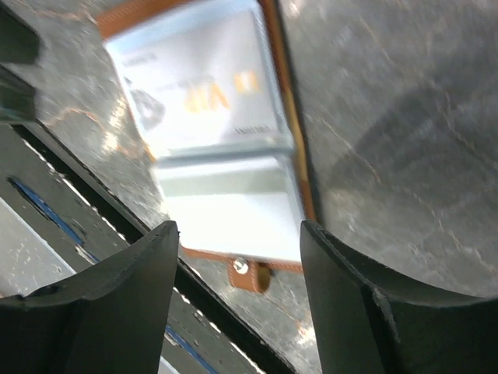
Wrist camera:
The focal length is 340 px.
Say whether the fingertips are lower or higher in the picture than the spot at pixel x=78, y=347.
higher
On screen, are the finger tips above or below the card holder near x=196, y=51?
below
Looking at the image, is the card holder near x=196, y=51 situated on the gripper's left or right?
left
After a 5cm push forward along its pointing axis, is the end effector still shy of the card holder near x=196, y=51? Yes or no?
yes
